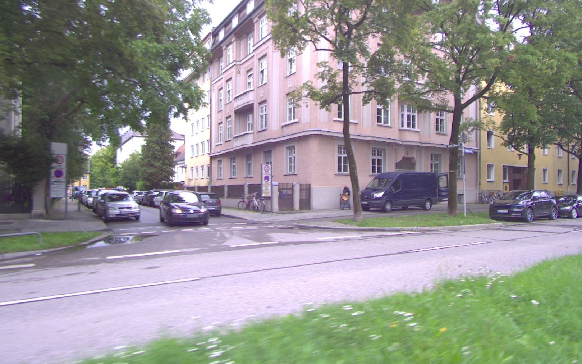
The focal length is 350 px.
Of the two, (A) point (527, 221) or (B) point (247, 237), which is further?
(A) point (527, 221)

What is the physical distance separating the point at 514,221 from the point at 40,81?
67.0ft

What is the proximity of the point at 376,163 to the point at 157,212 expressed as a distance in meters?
17.2

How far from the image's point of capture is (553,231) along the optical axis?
43.0ft

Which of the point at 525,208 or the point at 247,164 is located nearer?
the point at 525,208

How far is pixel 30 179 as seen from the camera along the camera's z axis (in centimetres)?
1492

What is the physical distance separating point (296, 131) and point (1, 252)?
18.7 metres

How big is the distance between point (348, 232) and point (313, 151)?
40.0 ft

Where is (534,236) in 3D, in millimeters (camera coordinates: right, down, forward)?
(7687, 1642, 11608)

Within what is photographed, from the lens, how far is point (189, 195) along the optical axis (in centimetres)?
1670

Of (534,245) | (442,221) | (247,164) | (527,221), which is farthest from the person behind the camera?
(247,164)

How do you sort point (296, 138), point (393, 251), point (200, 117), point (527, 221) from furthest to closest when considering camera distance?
1. point (200, 117)
2. point (296, 138)
3. point (527, 221)
4. point (393, 251)

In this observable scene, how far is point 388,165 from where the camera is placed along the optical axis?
27716 millimetres

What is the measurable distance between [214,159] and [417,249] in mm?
31642

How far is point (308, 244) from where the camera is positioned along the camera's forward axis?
9603 millimetres

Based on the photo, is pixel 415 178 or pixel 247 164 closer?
pixel 415 178

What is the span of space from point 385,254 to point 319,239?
8.91 feet

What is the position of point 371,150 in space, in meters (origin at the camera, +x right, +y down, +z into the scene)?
(6.50, -2.40, 28.86)

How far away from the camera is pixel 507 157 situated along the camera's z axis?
37.4 m

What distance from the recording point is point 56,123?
17.2 meters

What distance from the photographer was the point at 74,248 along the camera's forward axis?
999cm

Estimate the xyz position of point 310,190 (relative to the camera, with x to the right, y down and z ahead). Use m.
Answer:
(1.24, 0.53, 23.52)

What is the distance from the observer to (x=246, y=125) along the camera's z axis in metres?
32.2
